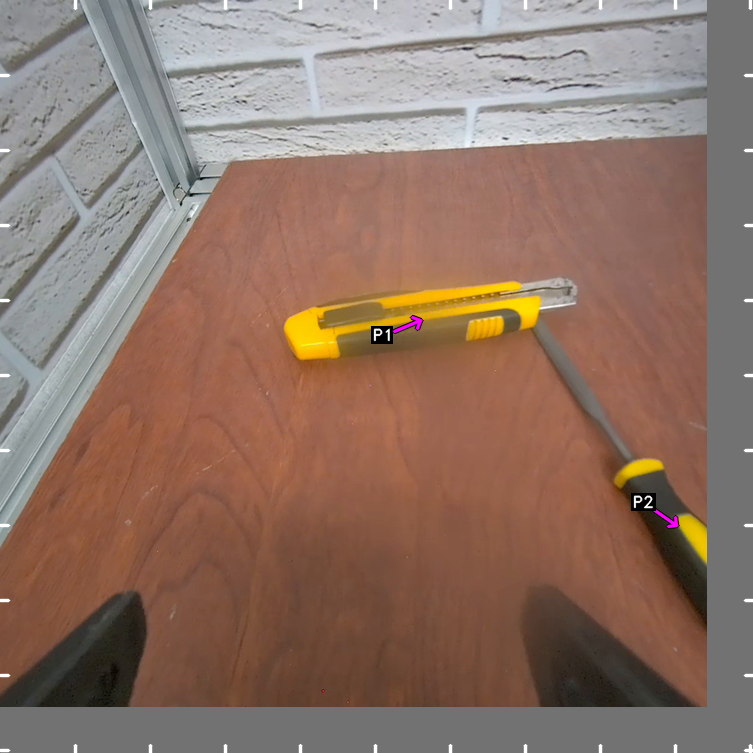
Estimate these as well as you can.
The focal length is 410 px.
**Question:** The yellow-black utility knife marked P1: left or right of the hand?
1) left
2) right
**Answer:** 2) right

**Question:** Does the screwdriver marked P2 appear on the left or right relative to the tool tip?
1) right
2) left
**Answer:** 1) right

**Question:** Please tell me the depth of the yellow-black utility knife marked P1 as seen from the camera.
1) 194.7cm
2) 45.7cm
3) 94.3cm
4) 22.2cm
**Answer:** 4) 22.2cm

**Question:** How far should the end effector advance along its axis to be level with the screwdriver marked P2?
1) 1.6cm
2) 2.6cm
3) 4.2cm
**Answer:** 3) 4.2cm

